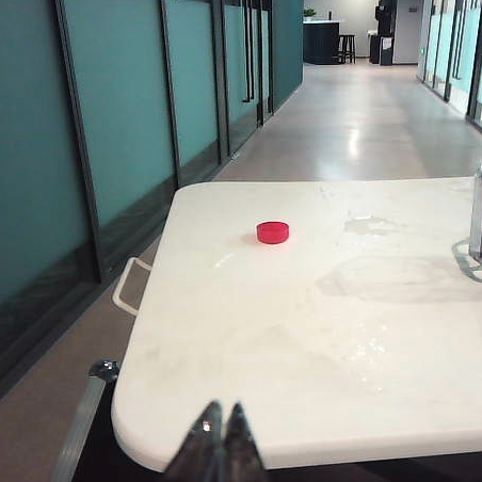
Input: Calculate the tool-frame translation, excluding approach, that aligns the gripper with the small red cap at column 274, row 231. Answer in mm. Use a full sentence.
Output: Aligning the claw with the small red cap at column 274, row 231 in the end effector's frame takes 8 mm to the right and 155 mm down.
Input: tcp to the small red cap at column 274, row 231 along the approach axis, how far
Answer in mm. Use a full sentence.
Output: The forward distance from the fingertips along the gripper's pointing direction to the small red cap at column 274, row 231 is 350 mm.
